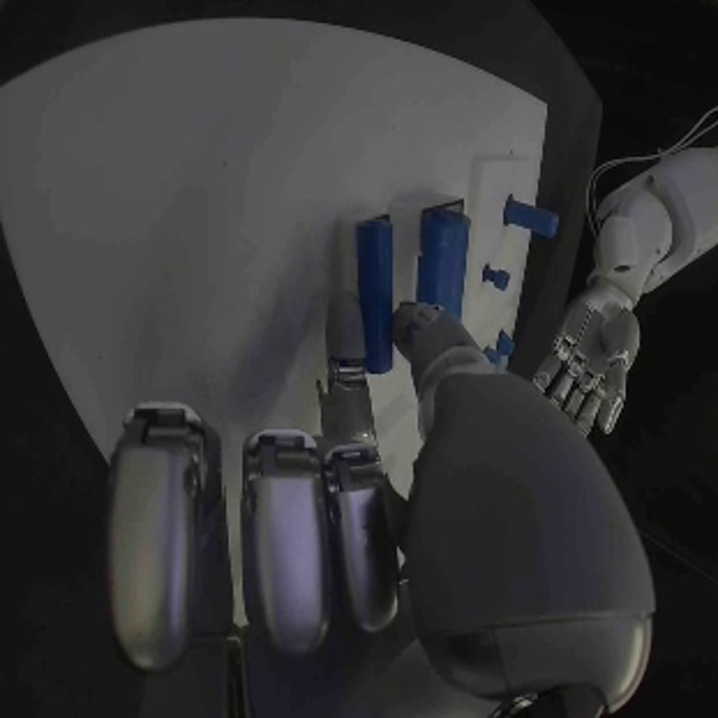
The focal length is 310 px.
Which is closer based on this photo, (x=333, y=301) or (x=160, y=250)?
(x=160, y=250)

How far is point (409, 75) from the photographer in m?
0.13

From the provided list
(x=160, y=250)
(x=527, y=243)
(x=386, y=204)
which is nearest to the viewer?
(x=160, y=250)

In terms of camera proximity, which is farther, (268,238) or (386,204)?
(386,204)

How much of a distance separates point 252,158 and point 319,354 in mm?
79

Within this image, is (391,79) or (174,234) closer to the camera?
(174,234)

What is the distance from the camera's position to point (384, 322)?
14.1cm

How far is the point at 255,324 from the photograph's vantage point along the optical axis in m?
0.12

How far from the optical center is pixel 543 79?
231 millimetres

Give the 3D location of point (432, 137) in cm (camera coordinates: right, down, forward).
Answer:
(3.8, -10.1, 15.7)

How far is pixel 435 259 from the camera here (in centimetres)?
15.2

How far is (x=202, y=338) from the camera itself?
109 mm

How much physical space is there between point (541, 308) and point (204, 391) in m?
0.47

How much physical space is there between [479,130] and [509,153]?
2.18 inches

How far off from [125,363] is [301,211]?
7.9 centimetres

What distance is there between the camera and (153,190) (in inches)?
3.21

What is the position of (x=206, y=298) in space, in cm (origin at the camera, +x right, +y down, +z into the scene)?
(-5.5, -1.8, 10.6)

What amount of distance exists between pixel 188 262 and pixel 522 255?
0.32 meters

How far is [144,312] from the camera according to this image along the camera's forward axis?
0.297ft

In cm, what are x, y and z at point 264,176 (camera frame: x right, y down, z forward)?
(-3.5, -5.3, 10.6)

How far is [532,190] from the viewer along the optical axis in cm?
27.4

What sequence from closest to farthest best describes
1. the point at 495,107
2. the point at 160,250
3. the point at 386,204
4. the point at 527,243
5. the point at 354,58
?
1. the point at 160,250
2. the point at 354,58
3. the point at 386,204
4. the point at 495,107
5. the point at 527,243

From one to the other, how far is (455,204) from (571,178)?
378 millimetres
